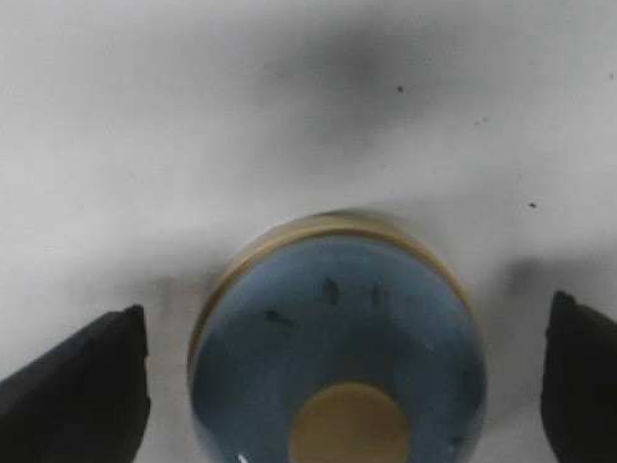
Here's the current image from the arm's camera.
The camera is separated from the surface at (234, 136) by 14 centimetres.
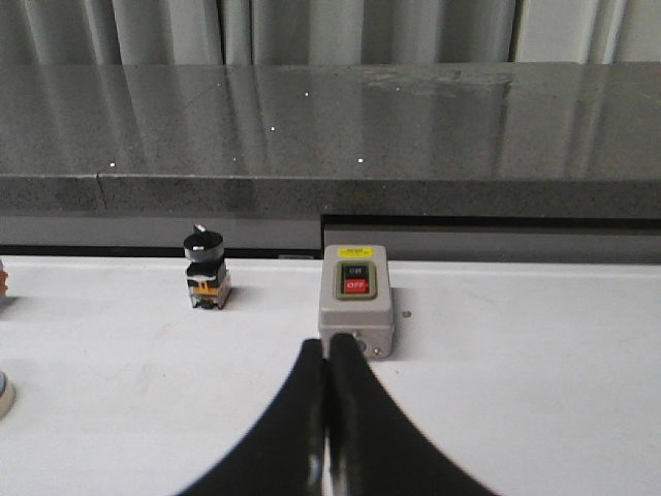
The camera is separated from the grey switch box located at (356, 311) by 38 centimetres.
